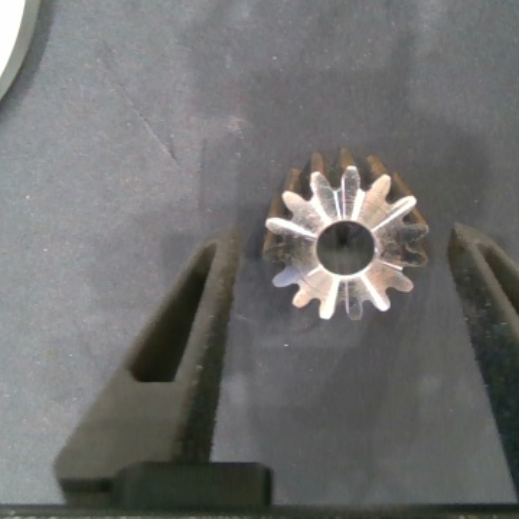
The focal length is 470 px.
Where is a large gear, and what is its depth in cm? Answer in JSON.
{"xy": [365, 274], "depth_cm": 11.8}
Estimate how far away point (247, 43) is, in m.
0.123
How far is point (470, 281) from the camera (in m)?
0.105
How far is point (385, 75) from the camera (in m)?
0.125
